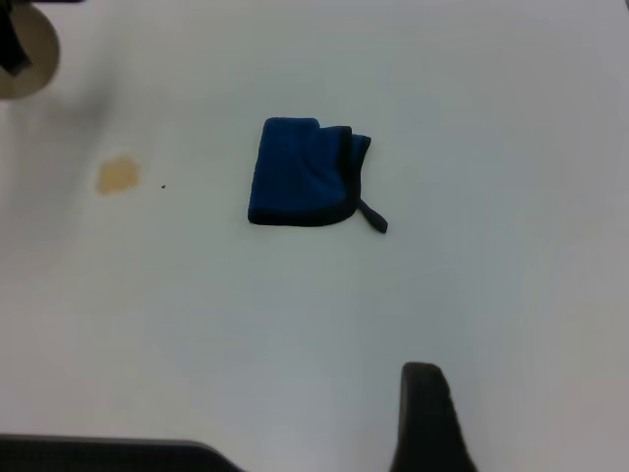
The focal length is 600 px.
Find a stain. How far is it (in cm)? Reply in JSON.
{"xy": [118, 176], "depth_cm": 59.9}
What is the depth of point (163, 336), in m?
0.50
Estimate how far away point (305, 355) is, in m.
0.49
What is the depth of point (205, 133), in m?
0.63
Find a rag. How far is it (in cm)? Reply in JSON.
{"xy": [303, 172], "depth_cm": 57.7}
